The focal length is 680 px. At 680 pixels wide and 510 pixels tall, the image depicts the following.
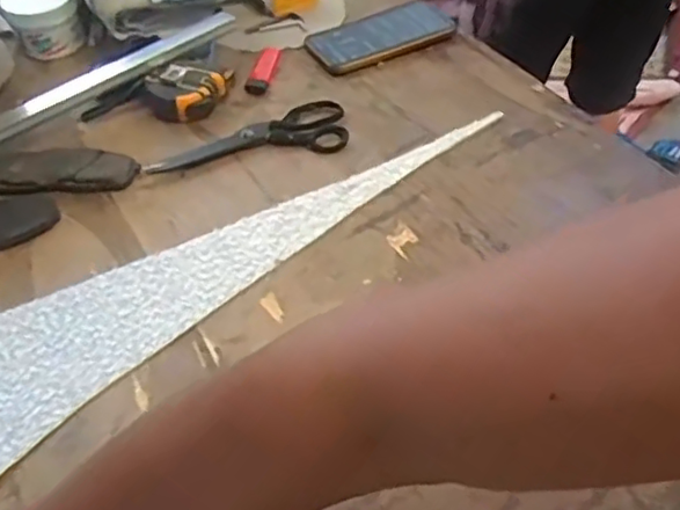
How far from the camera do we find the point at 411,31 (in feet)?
2.590

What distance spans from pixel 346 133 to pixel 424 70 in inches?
5.77

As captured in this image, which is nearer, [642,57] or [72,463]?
[72,463]

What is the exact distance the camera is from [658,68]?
2.257 m

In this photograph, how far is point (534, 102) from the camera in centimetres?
71.0

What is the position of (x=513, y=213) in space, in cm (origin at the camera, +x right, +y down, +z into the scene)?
(15.2, -3.6, 59.3)

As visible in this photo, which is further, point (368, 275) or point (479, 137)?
point (479, 137)

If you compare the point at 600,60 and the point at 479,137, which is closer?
the point at 479,137

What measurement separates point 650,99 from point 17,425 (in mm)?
2248

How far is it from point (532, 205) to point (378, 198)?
0.446 ft

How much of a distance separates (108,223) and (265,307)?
0.177 m

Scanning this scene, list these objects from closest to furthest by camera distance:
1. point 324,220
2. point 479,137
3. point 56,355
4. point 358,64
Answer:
1. point 56,355
2. point 324,220
3. point 479,137
4. point 358,64

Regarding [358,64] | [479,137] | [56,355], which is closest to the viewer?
[56,355]

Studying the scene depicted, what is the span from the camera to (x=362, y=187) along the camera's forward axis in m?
0.621

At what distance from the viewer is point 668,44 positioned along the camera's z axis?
7.496 feet

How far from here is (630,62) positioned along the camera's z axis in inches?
56.95

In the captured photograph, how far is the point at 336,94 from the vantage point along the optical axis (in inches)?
28.30

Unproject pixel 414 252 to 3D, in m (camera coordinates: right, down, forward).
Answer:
(0.062, -0.002, 0.570)

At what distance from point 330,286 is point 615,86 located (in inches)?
47.70

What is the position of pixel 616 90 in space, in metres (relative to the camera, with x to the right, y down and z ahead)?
(0.618, -0.366, 1.510)

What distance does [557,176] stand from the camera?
0.624 m

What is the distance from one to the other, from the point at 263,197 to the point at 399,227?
0.426 ft

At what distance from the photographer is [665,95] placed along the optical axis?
2.231 meters
